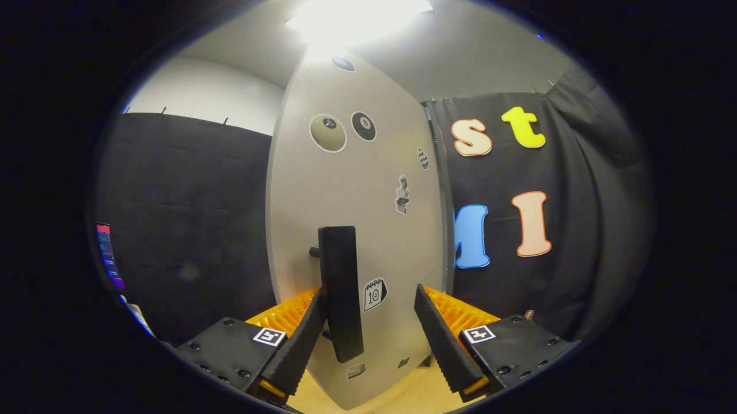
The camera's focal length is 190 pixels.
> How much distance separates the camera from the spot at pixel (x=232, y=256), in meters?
roughly 0.810 meters
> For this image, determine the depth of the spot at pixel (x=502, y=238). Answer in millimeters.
roughly 686 millimeters
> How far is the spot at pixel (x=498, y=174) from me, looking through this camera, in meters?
roughly 0.708 meters
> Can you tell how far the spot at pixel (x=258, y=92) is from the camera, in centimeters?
roughly 144.6 centimeters
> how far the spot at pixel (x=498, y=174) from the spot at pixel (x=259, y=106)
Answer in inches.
roughly 93.1 inches
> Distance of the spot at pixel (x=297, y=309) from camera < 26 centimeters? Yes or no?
yes
